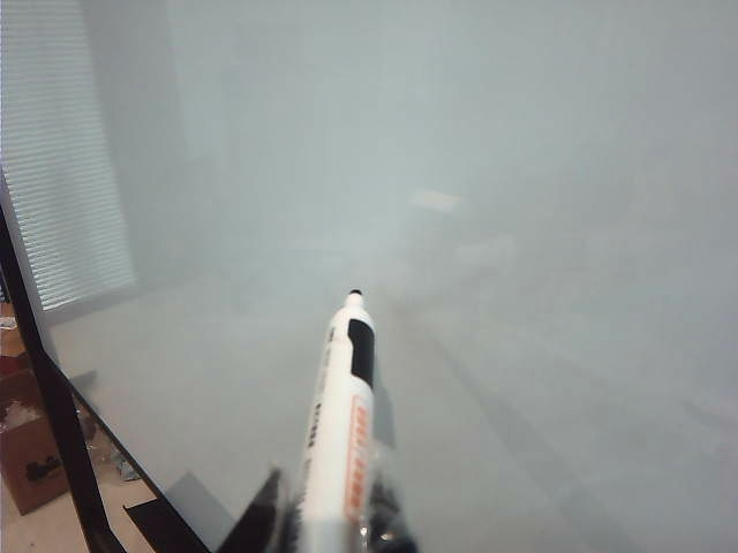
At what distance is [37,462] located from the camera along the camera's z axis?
128.7 cm

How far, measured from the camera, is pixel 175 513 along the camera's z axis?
550 millimetres

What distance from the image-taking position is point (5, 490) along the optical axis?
51.88 inches

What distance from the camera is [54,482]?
132.9cm

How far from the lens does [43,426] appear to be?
50.49 inches

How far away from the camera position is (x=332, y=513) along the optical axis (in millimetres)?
84
